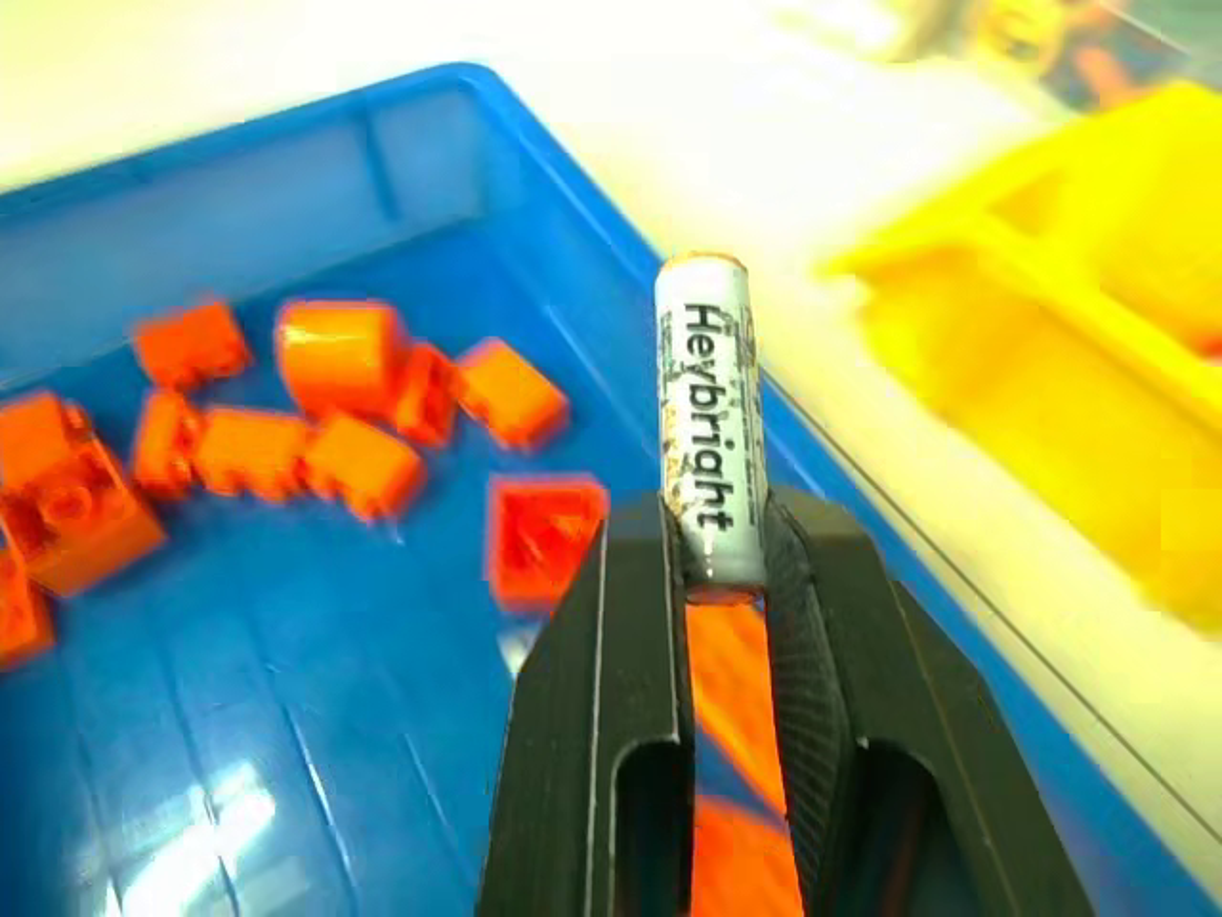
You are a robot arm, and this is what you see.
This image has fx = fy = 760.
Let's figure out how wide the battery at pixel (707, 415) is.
Around 1.4 cm across.

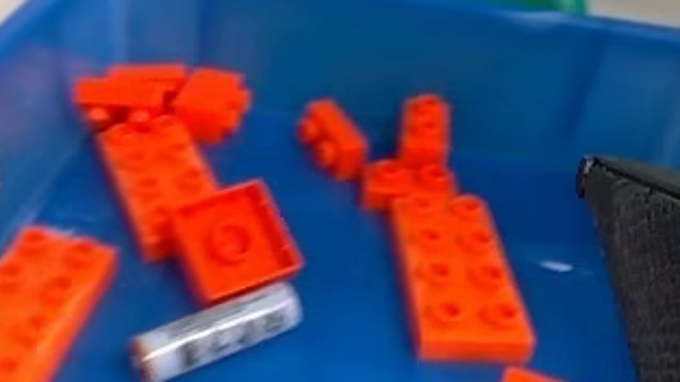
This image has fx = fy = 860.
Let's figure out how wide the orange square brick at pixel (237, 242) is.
Around 3.2 cm across.

